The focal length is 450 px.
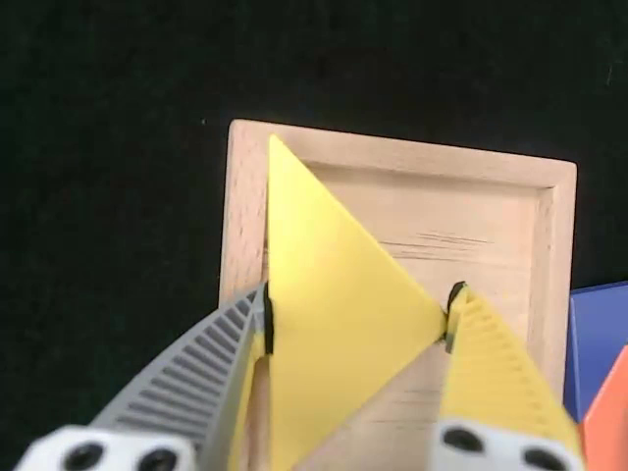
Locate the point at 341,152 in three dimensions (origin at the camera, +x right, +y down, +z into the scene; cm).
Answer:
(1.1, -2.3, 13.4)

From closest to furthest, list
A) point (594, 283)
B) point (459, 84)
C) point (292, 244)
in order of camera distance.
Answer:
point (292, 244), point (459, 84), point (594, 283)

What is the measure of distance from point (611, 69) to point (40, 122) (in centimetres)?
20.3

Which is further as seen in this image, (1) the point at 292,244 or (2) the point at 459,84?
(2) the point at 459,84

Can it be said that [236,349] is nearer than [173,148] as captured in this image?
Yes

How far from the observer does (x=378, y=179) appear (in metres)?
0.142

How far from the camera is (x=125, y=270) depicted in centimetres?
12.0

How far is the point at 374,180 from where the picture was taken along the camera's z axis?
141 mm

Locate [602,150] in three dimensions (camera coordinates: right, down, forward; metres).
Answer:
(0.118, -0.031, 0.176)

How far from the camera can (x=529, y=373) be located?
94 millimetres

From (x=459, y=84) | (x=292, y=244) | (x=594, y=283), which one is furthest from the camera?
(x=594, y=283)

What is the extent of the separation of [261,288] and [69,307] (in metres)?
0.050

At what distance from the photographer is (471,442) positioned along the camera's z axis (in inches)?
2.91

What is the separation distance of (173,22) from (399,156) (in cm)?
7.7

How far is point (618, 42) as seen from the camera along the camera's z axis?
178 mm

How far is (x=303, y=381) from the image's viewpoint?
12.6cm

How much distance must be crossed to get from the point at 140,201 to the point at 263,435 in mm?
75

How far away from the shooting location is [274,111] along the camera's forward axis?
0.437ft

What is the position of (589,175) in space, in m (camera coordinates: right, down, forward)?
(0.110, -0.021, 0.173)

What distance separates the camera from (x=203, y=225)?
0.416ft

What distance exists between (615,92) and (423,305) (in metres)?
0.128

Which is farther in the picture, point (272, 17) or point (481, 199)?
point (481, 199)

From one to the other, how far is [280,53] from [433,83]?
5.4 centimetres
